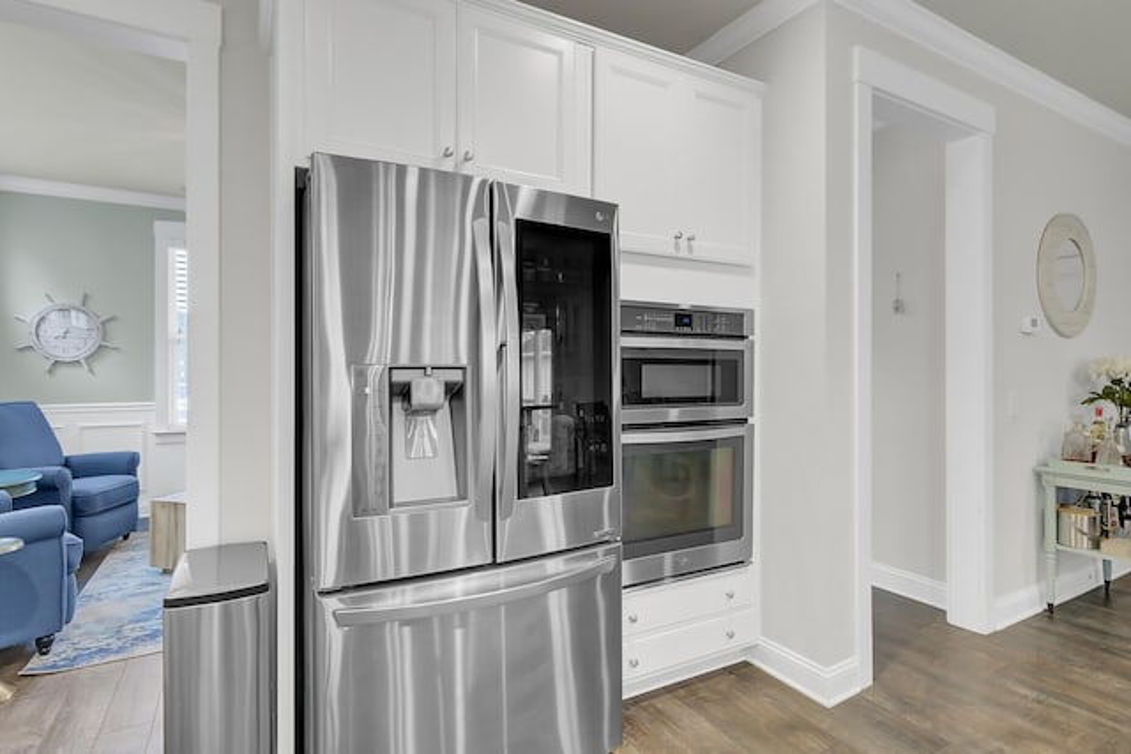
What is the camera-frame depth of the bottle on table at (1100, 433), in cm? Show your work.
Opposite edges: (1102, 404), (1097, 462)
Actual size across the line of sight ≈ 30.9 cm
Apparent size = √((1102 − 1097)² + (462 − 404)²) = 58 px
Focal length ≈ 610 px
Distance = focal length × actual size / apparent size = 610 × 30.9 / 58 = 325.0 cm
